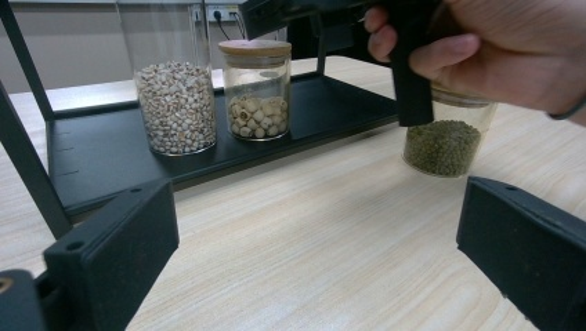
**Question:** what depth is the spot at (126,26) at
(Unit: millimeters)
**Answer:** 200

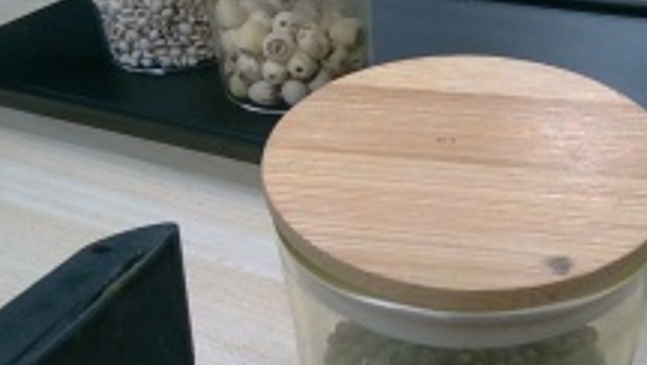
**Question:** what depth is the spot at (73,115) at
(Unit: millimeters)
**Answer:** 383

